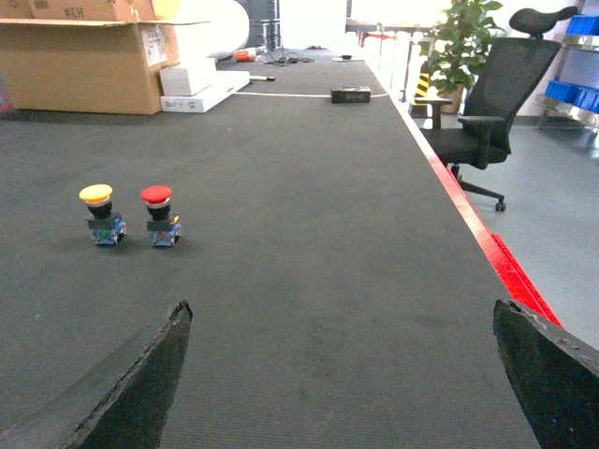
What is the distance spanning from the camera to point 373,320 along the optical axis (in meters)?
0.402

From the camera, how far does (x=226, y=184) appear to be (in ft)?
2.340

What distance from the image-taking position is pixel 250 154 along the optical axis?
0.856 metres

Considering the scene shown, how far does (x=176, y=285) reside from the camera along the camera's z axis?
447 mm

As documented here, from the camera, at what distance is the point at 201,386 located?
1.083 ft

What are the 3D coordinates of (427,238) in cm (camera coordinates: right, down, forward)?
(17.8, 0.8, 55.3)

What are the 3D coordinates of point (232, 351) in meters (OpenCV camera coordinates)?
(-0.071, 0.114, 0.364)

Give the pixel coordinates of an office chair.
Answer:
[491, 104]

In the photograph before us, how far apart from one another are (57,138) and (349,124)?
2.489 feet

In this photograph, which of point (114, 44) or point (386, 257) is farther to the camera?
point (114, 44)

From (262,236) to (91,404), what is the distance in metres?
0.485

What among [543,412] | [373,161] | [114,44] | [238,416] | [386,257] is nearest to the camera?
[543,412]

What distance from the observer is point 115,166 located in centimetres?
78.7

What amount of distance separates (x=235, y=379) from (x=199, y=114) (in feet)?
3.211

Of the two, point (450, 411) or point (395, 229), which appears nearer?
point (450, 411)

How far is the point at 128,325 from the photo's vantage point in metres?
0.392

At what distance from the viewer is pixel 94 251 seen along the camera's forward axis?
1.666 ft

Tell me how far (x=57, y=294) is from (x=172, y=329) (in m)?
0.433
